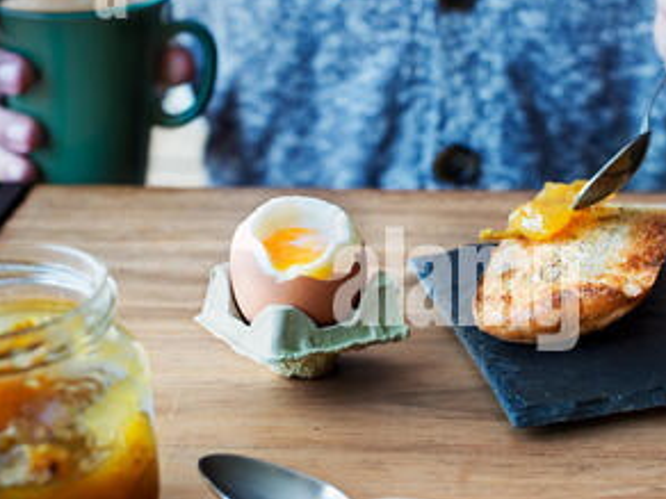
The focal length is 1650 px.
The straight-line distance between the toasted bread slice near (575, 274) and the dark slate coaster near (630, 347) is 36 mm.
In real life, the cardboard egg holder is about 67 mm long.
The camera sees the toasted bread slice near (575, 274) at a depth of 586 mm.
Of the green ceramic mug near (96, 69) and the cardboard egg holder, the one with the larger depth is the green ceramic mug.
